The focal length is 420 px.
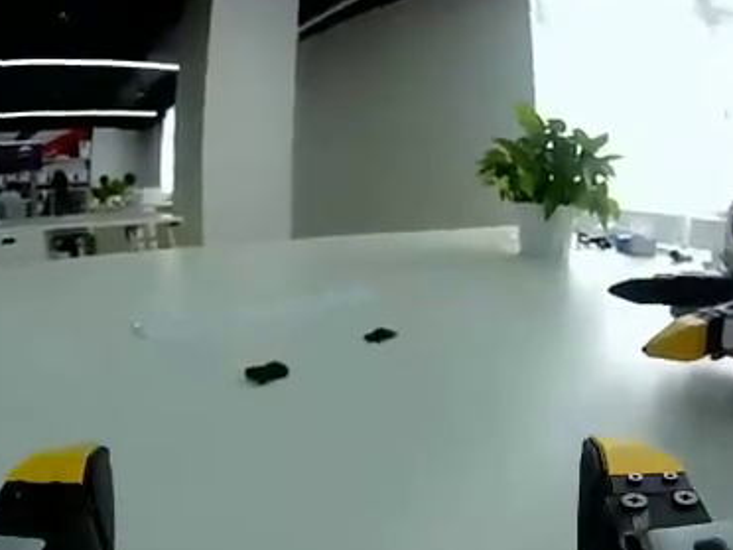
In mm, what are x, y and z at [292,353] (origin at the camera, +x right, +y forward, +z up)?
(-62, 347, -67)

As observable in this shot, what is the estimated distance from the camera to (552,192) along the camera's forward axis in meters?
0.829

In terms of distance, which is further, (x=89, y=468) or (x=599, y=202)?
(x=599, y=202)

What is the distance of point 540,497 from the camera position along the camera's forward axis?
0.558 feet

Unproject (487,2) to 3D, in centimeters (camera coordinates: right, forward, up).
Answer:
(82.3, 221.2, 174.2)

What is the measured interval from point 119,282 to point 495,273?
24.73 inches

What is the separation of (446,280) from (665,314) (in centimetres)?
34.4

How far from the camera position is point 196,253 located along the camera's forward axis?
855 millimetres

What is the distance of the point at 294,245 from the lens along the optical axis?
100.1cm

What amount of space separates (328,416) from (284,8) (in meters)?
2.920

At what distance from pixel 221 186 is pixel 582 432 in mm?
2541

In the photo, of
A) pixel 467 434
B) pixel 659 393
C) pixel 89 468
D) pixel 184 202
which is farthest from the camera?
pixel 184 202

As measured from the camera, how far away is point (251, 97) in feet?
7.970

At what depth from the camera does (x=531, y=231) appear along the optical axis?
0.921 meters

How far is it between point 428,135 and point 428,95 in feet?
0.915

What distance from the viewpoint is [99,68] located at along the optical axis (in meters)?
3.566

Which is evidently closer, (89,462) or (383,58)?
(89,462)

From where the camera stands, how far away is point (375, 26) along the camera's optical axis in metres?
2.828

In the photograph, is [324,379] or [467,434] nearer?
[467,434]

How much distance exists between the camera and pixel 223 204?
248.6cm

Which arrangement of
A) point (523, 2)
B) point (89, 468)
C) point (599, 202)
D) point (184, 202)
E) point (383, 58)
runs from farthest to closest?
point (383, 58), point (184, 202), point (523, 2), point (599, 202), point (89, 468)

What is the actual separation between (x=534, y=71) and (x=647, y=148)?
0.798 meters

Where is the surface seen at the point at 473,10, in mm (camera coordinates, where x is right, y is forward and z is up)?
(740, 2285, 1715)
